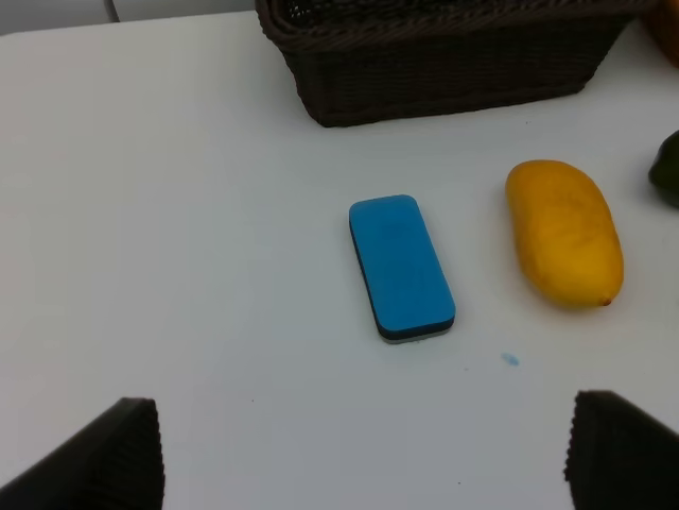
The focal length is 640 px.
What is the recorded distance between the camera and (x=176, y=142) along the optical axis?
0.516 meters

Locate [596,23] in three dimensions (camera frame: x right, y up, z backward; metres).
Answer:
(0.185, 0.164, -0.468)

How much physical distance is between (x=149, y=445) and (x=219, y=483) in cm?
27.0

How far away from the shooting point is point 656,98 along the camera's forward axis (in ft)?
1.712

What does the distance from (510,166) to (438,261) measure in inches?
4.65

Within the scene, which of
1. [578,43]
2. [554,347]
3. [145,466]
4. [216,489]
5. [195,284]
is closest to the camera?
[145,466]

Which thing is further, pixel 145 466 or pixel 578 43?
pixel 578 43

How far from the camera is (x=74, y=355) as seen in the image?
408mm

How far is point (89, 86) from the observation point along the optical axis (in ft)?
1.840

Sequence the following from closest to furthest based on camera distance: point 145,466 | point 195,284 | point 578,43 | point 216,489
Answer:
1. point 145,466
2. point 216,489
3. point 195,284
4. point 578,43

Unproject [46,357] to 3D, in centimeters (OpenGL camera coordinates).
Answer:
(-18.3, -6.6, -40.7)

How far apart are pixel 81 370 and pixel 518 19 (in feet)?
1.211

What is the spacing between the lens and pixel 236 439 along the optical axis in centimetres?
37.0

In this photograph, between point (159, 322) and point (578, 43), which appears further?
point (578, 43)

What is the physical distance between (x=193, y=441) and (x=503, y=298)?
0.690ft

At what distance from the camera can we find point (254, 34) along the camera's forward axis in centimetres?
59.3

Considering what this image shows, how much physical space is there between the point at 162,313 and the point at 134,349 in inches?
1.12

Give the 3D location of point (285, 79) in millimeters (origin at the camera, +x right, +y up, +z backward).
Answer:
(-45, 148, -556)

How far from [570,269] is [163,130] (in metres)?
0.331

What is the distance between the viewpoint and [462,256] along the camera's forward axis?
0.439 metres

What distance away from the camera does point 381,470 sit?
1.169ft

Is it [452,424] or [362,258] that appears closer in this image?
[452,424]

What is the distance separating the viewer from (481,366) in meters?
0.390
